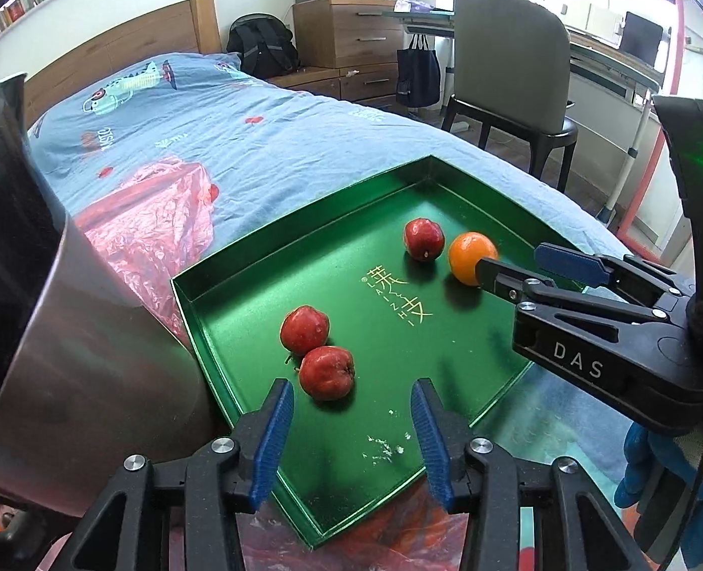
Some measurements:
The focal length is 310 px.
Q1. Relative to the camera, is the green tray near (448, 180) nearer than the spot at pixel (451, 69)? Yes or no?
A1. Yes

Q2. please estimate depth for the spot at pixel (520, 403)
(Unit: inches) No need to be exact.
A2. 7 in

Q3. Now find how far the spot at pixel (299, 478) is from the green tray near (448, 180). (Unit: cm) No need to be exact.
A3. 31 cm

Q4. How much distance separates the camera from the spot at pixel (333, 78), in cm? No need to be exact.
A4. 130 cm

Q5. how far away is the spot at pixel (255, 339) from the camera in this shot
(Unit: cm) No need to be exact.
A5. 22 cm

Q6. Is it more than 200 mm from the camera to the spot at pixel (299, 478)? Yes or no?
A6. No

